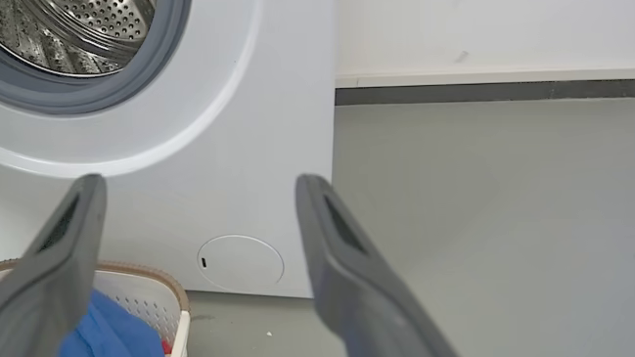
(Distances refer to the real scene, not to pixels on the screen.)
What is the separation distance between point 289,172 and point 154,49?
0.639 ft

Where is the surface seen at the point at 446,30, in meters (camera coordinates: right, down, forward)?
(0.252, -0.301, 1.061)

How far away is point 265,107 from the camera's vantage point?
0.488 meters

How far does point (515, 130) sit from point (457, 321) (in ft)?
1.662

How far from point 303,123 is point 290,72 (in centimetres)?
5.8

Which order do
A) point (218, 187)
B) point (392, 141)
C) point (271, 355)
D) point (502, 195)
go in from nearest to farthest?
point (218, 187)
point (271, 355)
point (502, 195)
point (392, 141)

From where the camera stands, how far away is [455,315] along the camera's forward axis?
699 mm

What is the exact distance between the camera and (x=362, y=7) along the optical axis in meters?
1.024

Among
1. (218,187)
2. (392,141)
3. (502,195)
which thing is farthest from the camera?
(392,141)

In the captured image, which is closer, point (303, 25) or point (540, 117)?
point (303, 25)

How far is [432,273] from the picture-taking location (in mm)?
757

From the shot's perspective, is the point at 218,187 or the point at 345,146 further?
the point at 345,146

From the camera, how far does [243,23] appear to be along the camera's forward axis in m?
0.451

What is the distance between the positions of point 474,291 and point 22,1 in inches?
34.12

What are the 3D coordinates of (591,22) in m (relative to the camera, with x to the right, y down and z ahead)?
(0.516, -0.303, 1.067)

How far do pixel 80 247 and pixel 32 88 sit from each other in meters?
0.518

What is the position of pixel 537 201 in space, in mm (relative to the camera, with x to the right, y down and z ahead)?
(345, 36, 890)

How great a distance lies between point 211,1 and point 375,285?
1.359 ft

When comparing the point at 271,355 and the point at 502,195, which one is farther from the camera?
the point at 502,195

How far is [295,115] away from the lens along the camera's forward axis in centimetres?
49.7

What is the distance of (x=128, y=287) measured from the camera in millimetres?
549

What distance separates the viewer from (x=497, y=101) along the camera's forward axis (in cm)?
116.0

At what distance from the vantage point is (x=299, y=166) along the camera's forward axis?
0.532 metres
